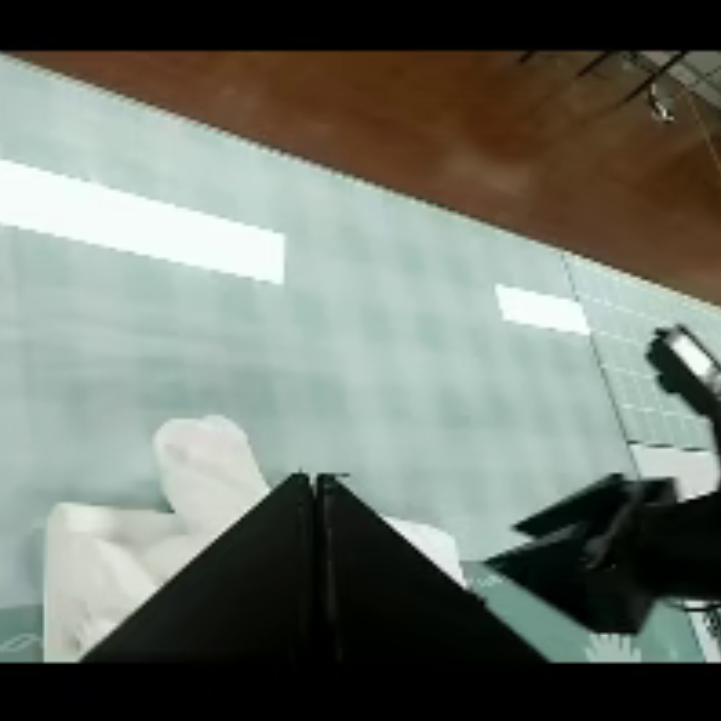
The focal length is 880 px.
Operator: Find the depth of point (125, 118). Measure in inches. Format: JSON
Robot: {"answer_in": 26.3}
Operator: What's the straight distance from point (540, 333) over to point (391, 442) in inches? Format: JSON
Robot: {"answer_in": 12.9}
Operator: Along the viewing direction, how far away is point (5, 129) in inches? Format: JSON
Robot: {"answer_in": 22.9}
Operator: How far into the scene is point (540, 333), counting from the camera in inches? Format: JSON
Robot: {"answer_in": 38.8}
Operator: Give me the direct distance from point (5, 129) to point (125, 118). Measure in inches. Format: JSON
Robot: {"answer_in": 4.2}
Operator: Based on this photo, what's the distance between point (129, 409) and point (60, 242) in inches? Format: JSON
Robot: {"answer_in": 4.8}
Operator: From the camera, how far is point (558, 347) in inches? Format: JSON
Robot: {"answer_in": 39.4}
